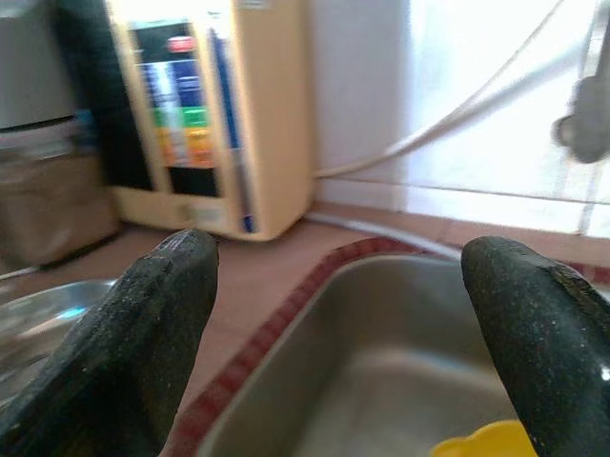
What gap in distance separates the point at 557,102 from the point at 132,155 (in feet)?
1.449

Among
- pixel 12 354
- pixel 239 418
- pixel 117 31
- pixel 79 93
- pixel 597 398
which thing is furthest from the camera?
pixel 79 93

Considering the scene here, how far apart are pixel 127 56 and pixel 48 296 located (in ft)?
0.763

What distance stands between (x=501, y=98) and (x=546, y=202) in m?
0.124

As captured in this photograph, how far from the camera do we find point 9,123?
0.379 meters

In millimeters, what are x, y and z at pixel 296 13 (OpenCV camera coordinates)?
(-8, -221, 402)

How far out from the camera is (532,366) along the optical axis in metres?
0.070

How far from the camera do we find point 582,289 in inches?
2.66

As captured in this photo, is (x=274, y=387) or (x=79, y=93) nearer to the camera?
(x=274, y=387)

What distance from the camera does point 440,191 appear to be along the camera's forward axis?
45.9 centimetres

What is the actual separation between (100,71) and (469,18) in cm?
37.8

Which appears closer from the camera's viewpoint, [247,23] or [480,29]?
[247,23]

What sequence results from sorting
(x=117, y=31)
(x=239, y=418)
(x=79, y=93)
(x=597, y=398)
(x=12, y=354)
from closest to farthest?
1. (x=597, y=398)
2. (x=239, y=418)
3. (x=12, y=354)
4. (x=117, y=31)
5. (x=79, y=93)

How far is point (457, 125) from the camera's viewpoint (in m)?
0.419

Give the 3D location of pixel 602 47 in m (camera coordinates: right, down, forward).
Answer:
(0.251, -0.147, 0.317)

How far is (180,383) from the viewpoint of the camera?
7.4 cm

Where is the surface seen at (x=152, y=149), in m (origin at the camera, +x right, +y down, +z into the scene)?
(-0.161, -0.077, 0.403)

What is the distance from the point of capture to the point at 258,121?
0.350 meters

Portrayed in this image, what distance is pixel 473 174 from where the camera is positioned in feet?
1.424

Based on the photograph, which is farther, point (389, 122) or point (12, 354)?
point (389, 122)

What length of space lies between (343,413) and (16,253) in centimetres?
39.1

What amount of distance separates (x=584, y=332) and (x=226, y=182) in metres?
0.348

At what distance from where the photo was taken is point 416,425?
0.398 meters
